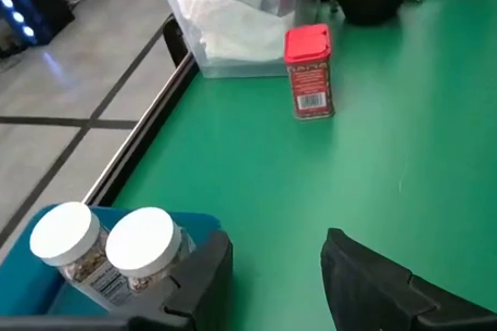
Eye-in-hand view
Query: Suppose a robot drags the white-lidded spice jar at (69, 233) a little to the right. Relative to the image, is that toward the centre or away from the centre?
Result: toward the centre
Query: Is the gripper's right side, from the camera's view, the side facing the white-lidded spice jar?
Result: no
